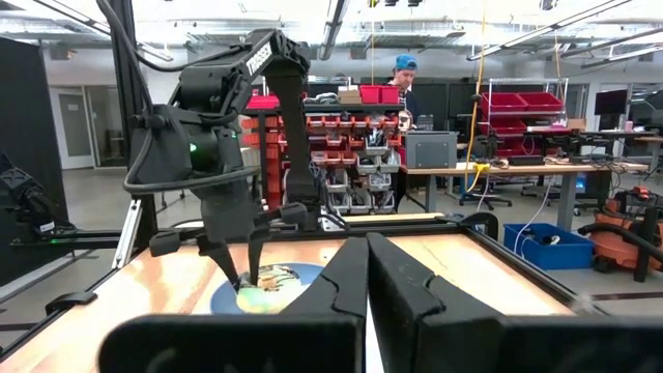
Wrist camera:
- Now determine: the surface at (628, 204) or the surface at (51, 25), which is farther from the camera?
- Of the surface at (628, 204) and the surface at (51, 25), the one farther from the camera is the surface at (51, 25).
- Between the surface at (532, 238) and the surface at (542, 40), which is further from where the shot was taken?
- Between the surface at (542, 40) and the surface at (532, 238), the more distant from the lens is the surface at (542, 40).
- What's the camera depth reading for the surface at (371, 90)?
- Looking through the camera, the surface at (371, 90) is about 222 centimetres away.
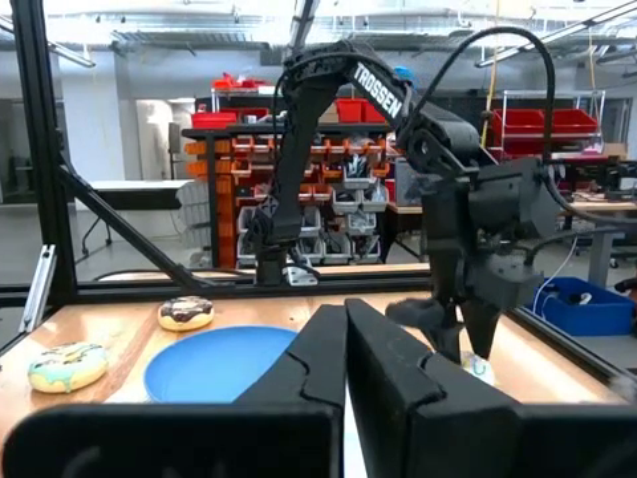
- Now determine: the surface at (112, 167) or the surface at (354, 142), which is farther from the camera?
- Of the surface at (112, 167) and the surface at (354, 142), the one farther from the camera is the surface at (112, 167).
- Between the surface at (28, 379) and the surface at (324, 149), which is further from where the shot was taken?
- Between the surface at (324, 149) and the surface at (28, 379), the more distant from the lens is the surface at (324, 149).
- What's the camera depth reading for the surface at (309, 186)?
- Looking through the camera, the surface at (309, 186) is about 225 centimetres away.
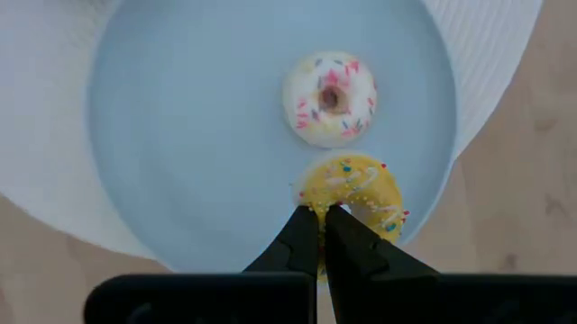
- Between the surface at (399, 208) and the surface at (10, 160), which is further from where the shot was taken?
- Between the surface at (10, 160) and the surface at (399, 208), the more distant from the lens is the surface at (10, 160).
- What's the camera depth reading for the surface at (2, 168)?
- Looking through the camera, the surface at (2, 168) is about 16 centimetres away.
